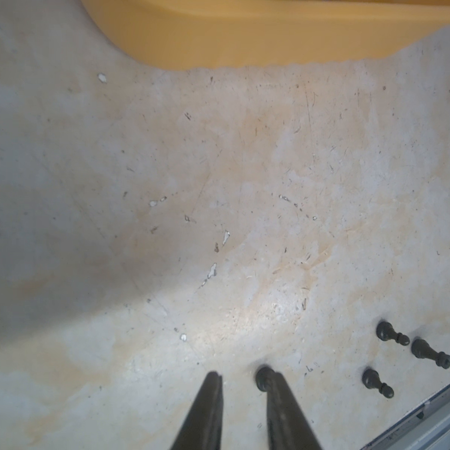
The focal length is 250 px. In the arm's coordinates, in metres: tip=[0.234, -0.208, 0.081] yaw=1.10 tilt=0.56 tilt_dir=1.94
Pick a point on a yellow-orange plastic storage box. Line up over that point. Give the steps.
Yellow-orange plastic storage box: at (177, 35)
Spot straight below the gripper: (193, 314)
Gap right in the image ≈ -0.017 m
Gap up in the image ≈ 0.121 m
Image right, in the arm's axes = (cos(yaw), sin(yaw)) = (cos(1.10), sin(1.10)) = (0.454, 0.891)
Image up, in the arm's axes = (-sin(yaw), cos(yaw)) = (-0.891, 0.454)
Move = gap right × image right + gap up × image up = -0.017 × (0.454, 0.891) + 0.121 × (-0.891, 0.454) = (-0.116, 0.040) m
Target = tip + move = (0.234, -0.208) + (-0.116, 0.040) = (0.118, -0.168) m
Length of the move = √((-0.116)² + 0.040²) = 0.123 m
Lined up before the move (within 0.02 m)? 0.123 ≥ 0.02, so no
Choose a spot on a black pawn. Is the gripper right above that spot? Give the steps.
Black pawn: at (369, 378)
Spot straight below the gripper: (193, 314)
Gap right in the image ≈ 0.150 m
Gap up in the image ≈ -0.073 m
Image right, in the arm's axes = (cos(yaw), sin(yaw)) = (cos(1.10), sin(1.10)) = (0.454, 0.891)
Image up, in the arm's axes = (-sin(yaw), cos(yaw)) = (-0.891, 0.454)
Move = gap right × image right + gap up × image up = 0.150 × (0.454, 0.891) + (-0.073) × (-0.891, 0.454) = (0.133, 0.101) m
Target = tip + move = (0.234, -0.208) + (0.133, 0.101) = (0.367, -0.107) m
Length of the move = √(0.133² + 0.101²) = 0.167 m
Lined up (within 0.02 m)? 0.167 ≥ 0.02, so no
